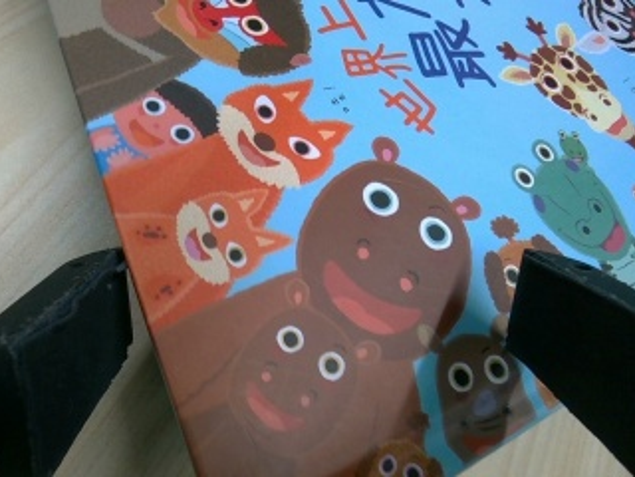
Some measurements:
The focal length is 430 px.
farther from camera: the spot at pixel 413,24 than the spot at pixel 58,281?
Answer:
yes
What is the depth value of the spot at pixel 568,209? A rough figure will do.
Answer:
about 13 centimetres
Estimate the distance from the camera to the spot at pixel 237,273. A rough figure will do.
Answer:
about 9 centimetres
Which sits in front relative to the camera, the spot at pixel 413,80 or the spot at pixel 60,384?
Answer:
the spot at pixel 60,384
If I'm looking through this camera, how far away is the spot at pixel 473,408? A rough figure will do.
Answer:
about 9 centimetres
